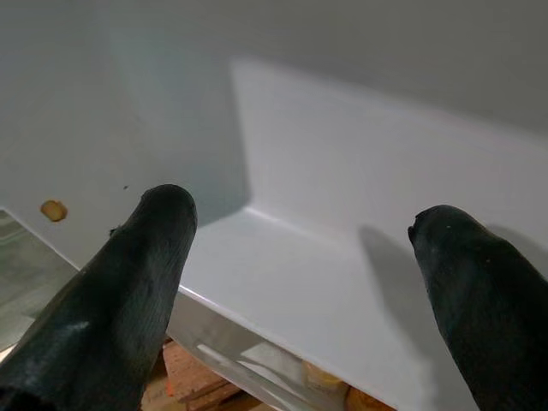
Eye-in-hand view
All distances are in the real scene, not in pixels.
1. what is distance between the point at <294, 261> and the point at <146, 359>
Straight line: 4.9 inches.
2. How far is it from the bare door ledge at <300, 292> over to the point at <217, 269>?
Just about 1.9 inches.
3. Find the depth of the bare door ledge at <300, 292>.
It's about 7.0 inches away.
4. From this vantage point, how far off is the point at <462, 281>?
Approximately 3.0 inches.
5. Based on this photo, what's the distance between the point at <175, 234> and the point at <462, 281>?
Somewhere around 2.7 inches.
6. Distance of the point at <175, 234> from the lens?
About 3.3 inches from the camera.
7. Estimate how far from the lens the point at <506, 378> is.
Roughly 2.5 inches.
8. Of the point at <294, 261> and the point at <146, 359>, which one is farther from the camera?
The point at <294, 261>, I'd say.
